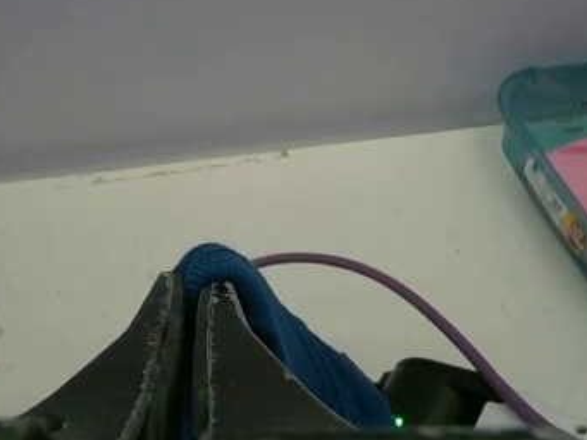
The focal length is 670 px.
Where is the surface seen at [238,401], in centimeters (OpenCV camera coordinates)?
(-0.7, 2.2, 8.2)

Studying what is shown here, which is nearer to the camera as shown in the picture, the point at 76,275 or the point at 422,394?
the point at 422,394

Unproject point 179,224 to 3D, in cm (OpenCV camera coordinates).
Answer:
(-13.2, 0.5, 77.2)

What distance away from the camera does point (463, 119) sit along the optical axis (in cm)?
93.5

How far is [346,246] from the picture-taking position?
0.776m

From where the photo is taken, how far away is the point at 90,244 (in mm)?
743

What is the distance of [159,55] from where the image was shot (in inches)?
28.57

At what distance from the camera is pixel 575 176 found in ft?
2.681

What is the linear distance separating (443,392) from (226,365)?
0.272m

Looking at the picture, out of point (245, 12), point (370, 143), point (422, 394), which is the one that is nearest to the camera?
point (422, 394)

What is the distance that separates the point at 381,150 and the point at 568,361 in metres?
0.329

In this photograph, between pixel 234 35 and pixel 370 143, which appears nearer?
pixel 234 35

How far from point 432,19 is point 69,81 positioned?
425 mm

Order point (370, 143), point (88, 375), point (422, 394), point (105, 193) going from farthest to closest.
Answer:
point (370, 143), point (105, 193), point (422, 394), point (88, 375)

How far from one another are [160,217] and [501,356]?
1.300 feet

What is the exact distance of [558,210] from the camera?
77.5cm

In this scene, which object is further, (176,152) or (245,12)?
(176,152)

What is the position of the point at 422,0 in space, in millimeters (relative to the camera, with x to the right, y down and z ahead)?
(146, -250, 761)

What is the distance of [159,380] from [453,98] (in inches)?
33.89

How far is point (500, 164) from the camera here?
88.1 centimetres

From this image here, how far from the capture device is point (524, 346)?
71.8 cm

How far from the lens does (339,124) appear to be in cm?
88.2

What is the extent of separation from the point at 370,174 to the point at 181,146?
0.241 meters
